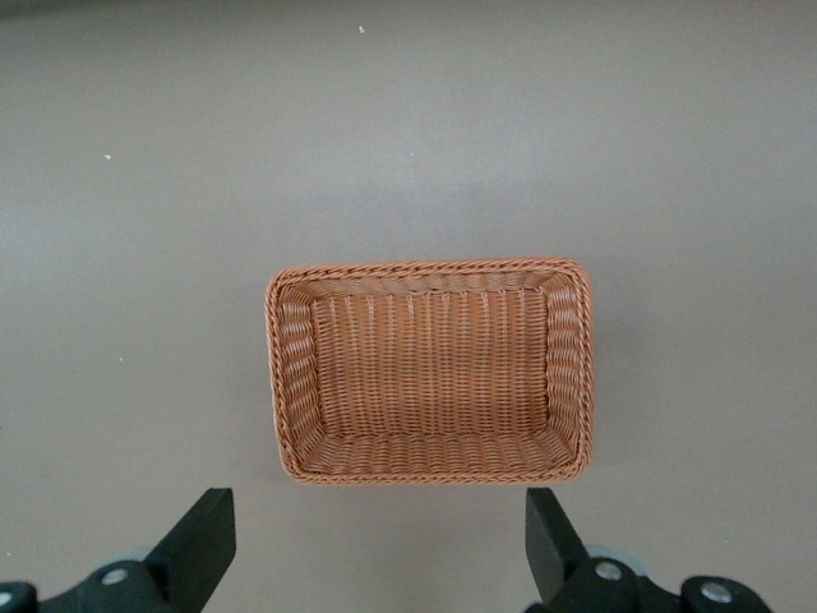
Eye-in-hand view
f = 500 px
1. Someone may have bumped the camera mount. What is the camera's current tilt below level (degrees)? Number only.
83
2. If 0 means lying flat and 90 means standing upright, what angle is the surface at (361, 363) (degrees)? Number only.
1
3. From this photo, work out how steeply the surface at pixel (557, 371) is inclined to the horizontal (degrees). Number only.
67
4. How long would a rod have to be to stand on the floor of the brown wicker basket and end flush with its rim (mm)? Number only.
63
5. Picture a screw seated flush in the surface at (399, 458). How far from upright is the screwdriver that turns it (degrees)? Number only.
73
